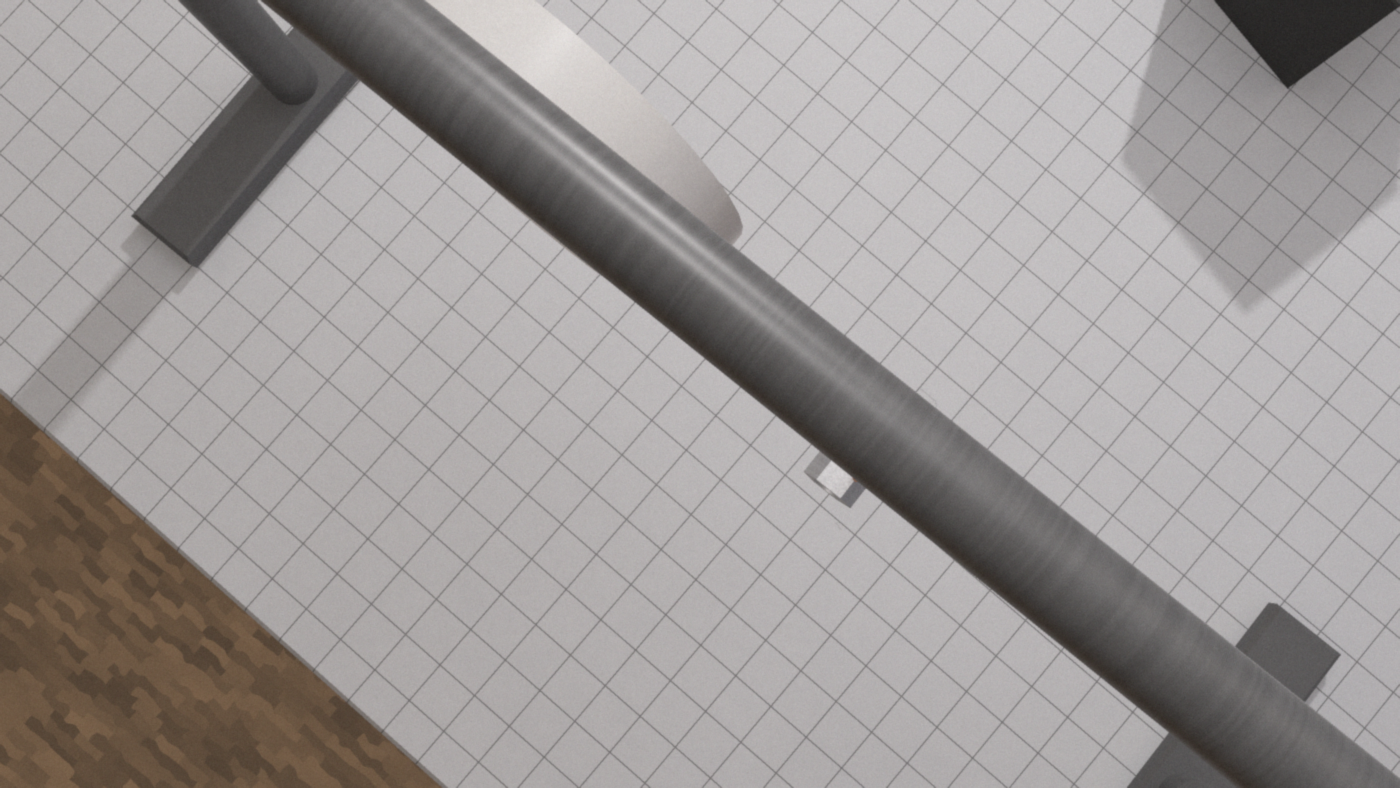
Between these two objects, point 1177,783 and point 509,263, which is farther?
point 509,263

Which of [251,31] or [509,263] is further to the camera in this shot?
[509,263]

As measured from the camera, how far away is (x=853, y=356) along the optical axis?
0.239m

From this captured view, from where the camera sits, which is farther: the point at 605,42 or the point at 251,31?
the point at 605,42

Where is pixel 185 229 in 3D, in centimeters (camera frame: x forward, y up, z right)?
(53.0, 6.3, -19.8)

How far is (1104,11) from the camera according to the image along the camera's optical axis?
1.804ft

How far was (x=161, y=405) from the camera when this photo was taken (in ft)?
1.757

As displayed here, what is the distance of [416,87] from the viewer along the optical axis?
0.242 m

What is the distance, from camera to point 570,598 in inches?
20.82

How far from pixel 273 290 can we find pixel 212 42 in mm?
103

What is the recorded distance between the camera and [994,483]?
23.6 cm

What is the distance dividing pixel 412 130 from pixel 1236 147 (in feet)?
1.068

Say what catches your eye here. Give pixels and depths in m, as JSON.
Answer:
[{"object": "nut", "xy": [834, 480], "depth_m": 0.339}]

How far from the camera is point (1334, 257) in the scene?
1.775ft

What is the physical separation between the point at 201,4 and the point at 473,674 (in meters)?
0.257

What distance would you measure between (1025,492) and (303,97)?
0.382 meters

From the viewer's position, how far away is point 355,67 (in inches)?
9.71

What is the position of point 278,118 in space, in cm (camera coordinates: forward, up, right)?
(53.4, 10.7, -16.3)
